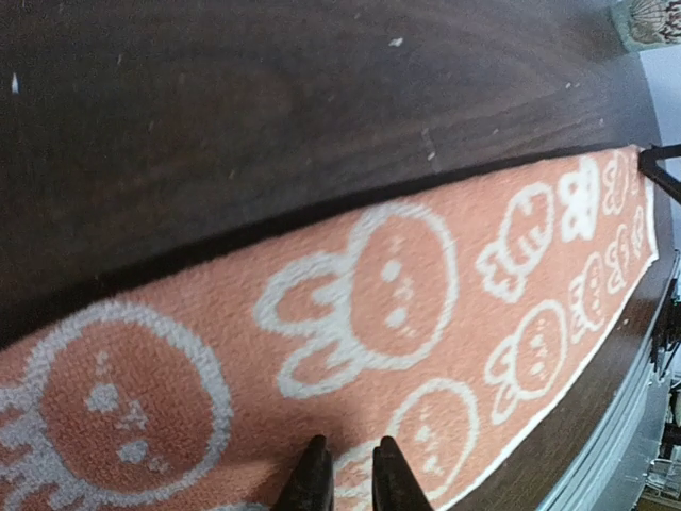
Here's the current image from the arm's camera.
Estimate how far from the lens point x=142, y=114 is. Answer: 2.8 inches.
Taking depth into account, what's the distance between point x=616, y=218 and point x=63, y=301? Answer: 12.2 inches.
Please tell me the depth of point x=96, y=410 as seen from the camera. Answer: 2.3 inches.
